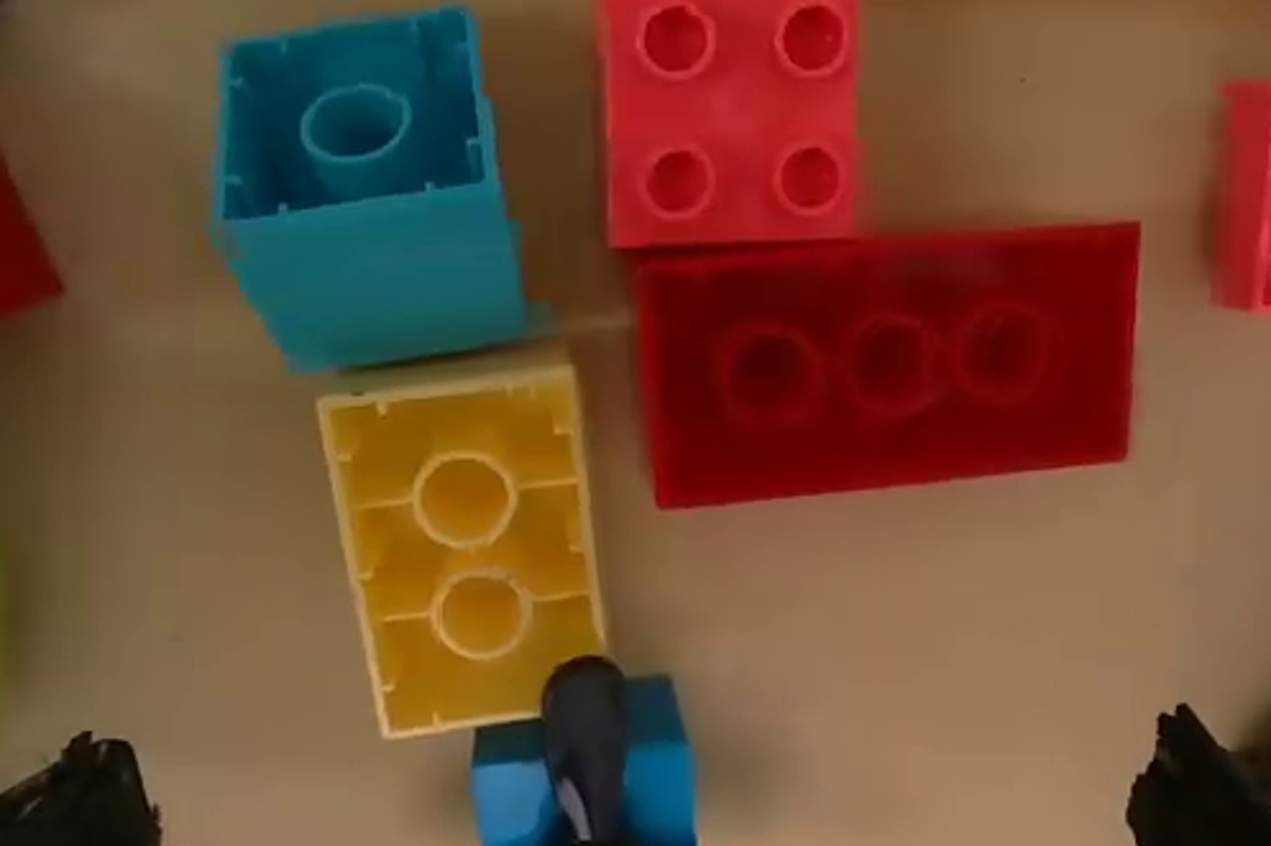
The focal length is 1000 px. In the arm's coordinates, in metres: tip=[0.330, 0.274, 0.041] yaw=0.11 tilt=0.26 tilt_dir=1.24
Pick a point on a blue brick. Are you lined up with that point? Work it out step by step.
Blue brick: at (366, 238)
Going straight down, the gripper lands at: (592, 607)
Error right in the image ≈ -0.027 m
Error up in the image ≈ 0.051 m
Image right, in the arm's axes = (cos(yaw), sin(yaw)) = (cos(0.11), sin(0.11)) = (0.994, 0.110)
Image up, in the arm's axes = (-sin(yaw), cos(yaw)) = (-0.110, 0.994)
Move = error right × image right + error up × image up = -0.027 × (0.994, 0.110) + 0.051 × (-0.110, 0.994) = (-0.032, 0.048) m
Target = tip + move = (0.330, 0.274) + (-0.032, 0.048) = (0.298, 0.322) m
Length of the move = √((-0.032)² + 0.048²) = 0.058 m
Lined up (within 0.02 m)? 0.058 ≥ 0.02, so no
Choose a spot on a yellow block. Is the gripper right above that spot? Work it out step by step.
Yellow block: at (459, 461)
Going straight down, the gripper lands at: (592, 607)
Error right in the image ≈ -0.018 m
Error up in the image ≈ 0.022 m
Image right, in the arm's axes = (cos(yaw), sin(yaw)) = (cos(0.11), sin(0.11)) = (0.994, 0.110)
Image up, in the arm's axes = (-sin(yaw), cos(yaw)) = (-0.110, 0.994)
Move = error right × image right + error up × image up = -0.018 × (0.994, 0.110) + 0.022 × (-0.110, 0.994) = (-0.020, 0.020) m
Target = tip + move = (0.330, 0.274) + (-0.020, 0.020) = (0.310, 0.294) m
Length of the move = √((-0.020)² + 0.020²) = 0.028 m
Lined up (within 0.02 m)? 0.028 ≥ 0.02, so no
